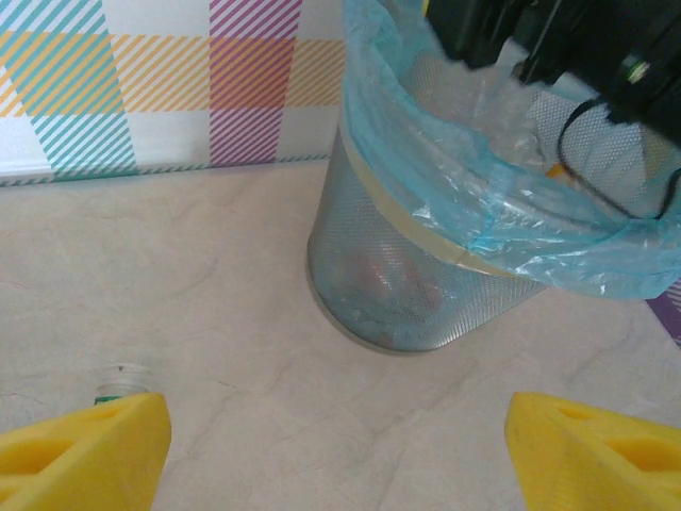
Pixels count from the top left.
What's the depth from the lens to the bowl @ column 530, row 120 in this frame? The camera can't see the bowl from here.
